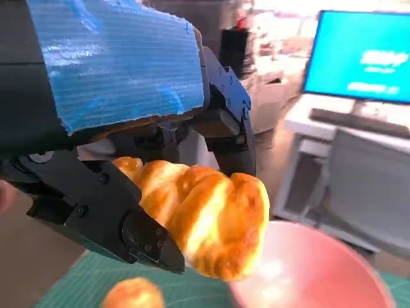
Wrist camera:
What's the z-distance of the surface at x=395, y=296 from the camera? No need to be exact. ~41 cm
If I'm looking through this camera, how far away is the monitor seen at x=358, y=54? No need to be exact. ~95 cm
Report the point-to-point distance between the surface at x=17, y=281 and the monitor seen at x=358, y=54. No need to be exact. ~165 cm
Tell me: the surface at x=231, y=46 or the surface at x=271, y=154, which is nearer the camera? the surface at x=231, y=46
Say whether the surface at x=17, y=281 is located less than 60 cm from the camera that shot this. nope
